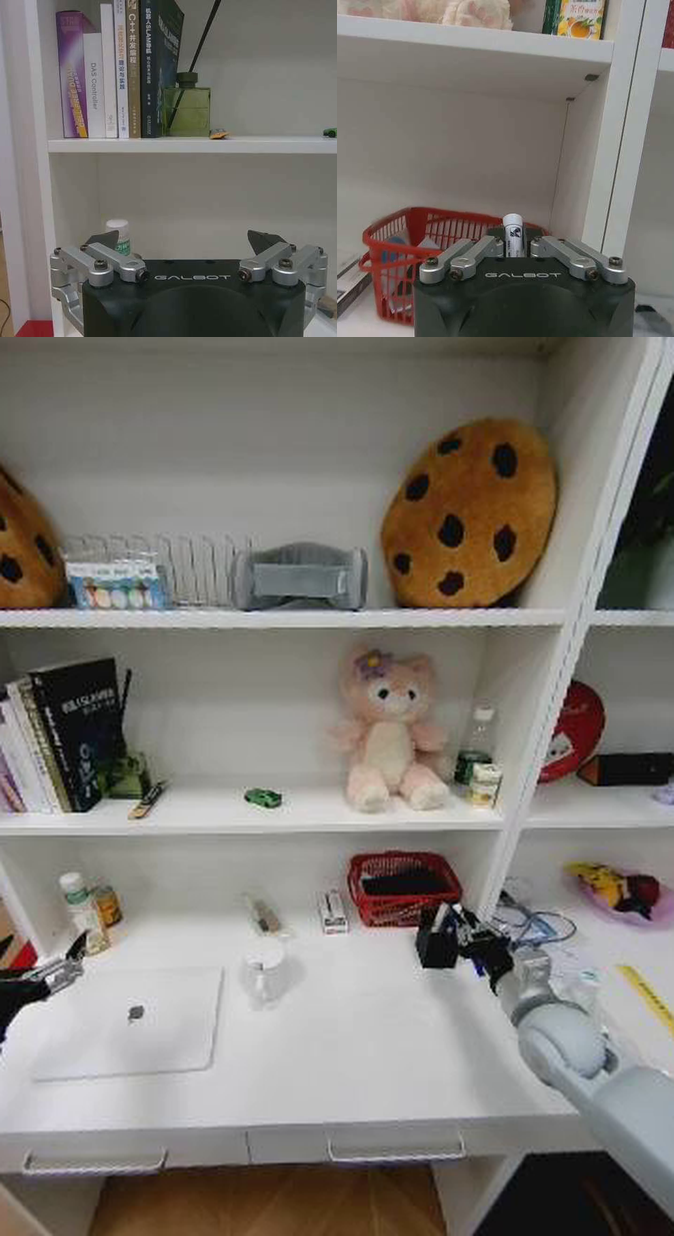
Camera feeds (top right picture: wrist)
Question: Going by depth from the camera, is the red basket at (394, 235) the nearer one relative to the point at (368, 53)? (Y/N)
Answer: N

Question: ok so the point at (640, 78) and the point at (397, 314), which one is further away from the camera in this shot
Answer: point at (397, 314)

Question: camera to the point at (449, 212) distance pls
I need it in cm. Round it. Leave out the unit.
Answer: 49

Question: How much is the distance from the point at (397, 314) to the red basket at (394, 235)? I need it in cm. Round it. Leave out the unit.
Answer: 12

